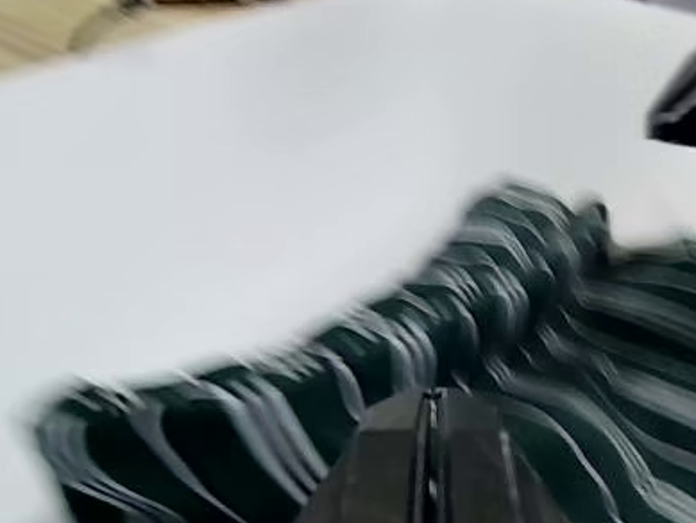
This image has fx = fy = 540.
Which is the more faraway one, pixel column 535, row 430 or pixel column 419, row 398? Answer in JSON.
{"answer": "pixel column 535, row 430"}

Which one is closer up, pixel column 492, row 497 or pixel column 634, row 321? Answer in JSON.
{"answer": "pixel column 492, row 497"}

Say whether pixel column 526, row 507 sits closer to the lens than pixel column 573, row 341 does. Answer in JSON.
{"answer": true}

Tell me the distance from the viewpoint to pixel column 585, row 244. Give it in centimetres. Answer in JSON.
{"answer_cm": 22.8}

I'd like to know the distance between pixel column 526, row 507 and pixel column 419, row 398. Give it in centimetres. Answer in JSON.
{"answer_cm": 2.6}

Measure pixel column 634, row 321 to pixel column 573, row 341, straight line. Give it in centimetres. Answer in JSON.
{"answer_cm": 2.7}

